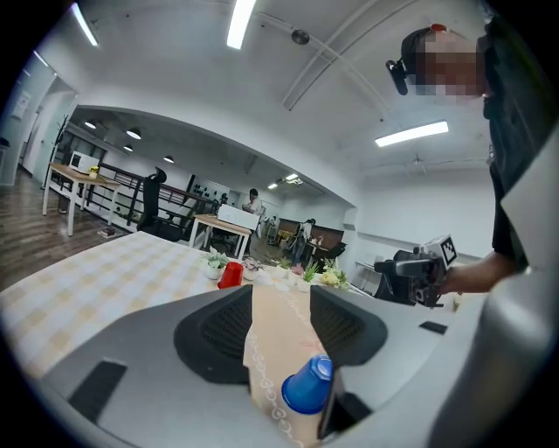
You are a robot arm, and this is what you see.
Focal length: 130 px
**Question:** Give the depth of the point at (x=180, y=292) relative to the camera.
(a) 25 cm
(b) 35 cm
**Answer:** (a) 25 cm

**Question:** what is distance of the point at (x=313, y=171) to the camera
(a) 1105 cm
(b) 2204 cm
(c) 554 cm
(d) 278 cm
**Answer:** (d) 278 cm

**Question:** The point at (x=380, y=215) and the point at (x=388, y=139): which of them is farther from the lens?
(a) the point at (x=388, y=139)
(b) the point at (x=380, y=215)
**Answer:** (b) the point at (x=380, y=215)

